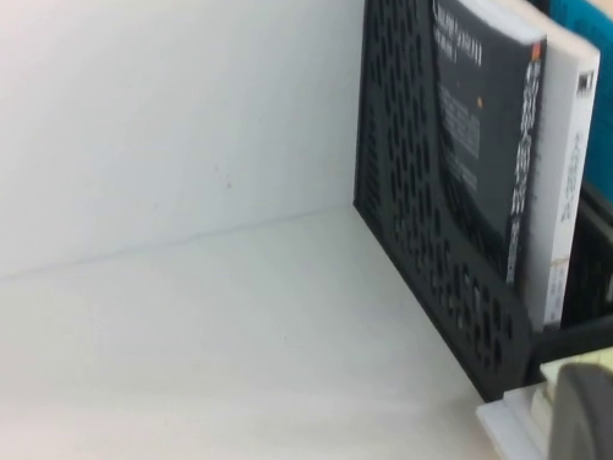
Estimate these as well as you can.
Operator: Find a stand and give the pixel.
Robot: <411, 181>
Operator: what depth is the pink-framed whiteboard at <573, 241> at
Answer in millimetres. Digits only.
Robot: Pink-framed whiteboard not visible
